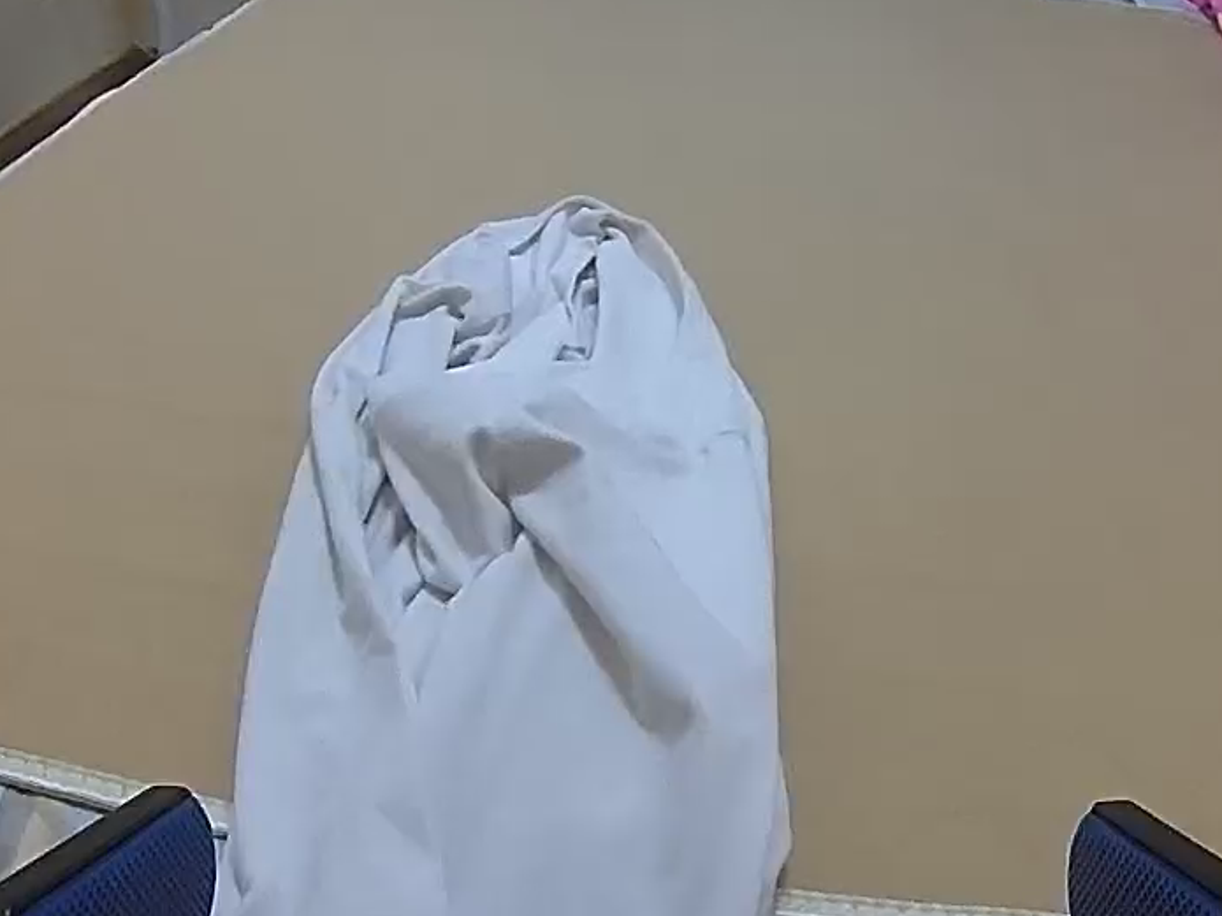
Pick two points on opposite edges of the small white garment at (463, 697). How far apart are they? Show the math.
True size ≈ 21.8 cm
Edge pixels: (250, 655), (778, 759)
Apparent size = sqrt((778 - 250)^2 + (759 - 655)^2) = 538 px
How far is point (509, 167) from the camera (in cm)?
97.1
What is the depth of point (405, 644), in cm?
52.9
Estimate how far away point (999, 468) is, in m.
0.66
